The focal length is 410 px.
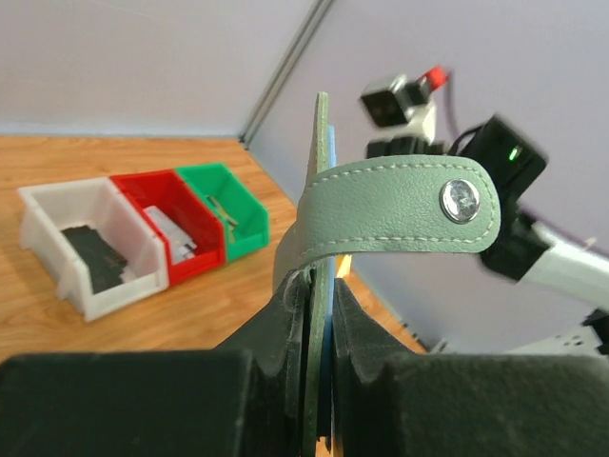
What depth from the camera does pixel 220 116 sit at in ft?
3.35

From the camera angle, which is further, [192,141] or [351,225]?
[192,141]

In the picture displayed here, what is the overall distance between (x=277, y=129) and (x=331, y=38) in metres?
0.26

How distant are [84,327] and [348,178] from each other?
20.74 inches

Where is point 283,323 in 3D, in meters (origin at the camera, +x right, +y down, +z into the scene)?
(-0.005, 0.022, 0.097)

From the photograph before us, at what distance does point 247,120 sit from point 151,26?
41.0cm

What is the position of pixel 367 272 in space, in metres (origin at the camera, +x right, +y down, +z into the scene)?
(0.158, 0.110, 1.014)

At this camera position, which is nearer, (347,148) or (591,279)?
(591,279)

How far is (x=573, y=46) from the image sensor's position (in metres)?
0.69

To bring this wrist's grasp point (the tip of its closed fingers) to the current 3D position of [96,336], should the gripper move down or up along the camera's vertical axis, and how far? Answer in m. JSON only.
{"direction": "down", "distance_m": 0.114}

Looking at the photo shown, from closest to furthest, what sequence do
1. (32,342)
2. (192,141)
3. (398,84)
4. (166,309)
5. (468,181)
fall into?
(468,181)
(398,84)
(32,342)
(166,309)
(192,141)

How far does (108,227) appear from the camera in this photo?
2.004ft

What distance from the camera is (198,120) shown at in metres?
0.98

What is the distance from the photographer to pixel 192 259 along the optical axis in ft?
2.06

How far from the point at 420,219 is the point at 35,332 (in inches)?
20.90

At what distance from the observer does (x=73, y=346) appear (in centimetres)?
49.4

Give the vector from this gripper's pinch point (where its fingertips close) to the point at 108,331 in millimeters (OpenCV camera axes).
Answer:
(-255, 111, 380)

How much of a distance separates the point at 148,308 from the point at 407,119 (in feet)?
1.42

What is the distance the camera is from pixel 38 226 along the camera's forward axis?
0.51m

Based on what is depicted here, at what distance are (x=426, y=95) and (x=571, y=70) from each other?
0.51 metres

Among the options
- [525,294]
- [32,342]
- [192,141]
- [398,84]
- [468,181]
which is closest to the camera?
[468,181]

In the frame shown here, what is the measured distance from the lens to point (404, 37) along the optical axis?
859 mm

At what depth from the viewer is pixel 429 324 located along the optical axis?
37.24 inches

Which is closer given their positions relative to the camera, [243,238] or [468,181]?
[468,181]

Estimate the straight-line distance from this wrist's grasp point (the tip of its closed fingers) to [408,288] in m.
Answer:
0.85

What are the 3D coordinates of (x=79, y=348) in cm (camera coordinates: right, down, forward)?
(-26.7, 14.3, 49.5)

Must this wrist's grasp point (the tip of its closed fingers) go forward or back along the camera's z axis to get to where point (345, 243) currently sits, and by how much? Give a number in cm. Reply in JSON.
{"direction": "back", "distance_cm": 5.6}
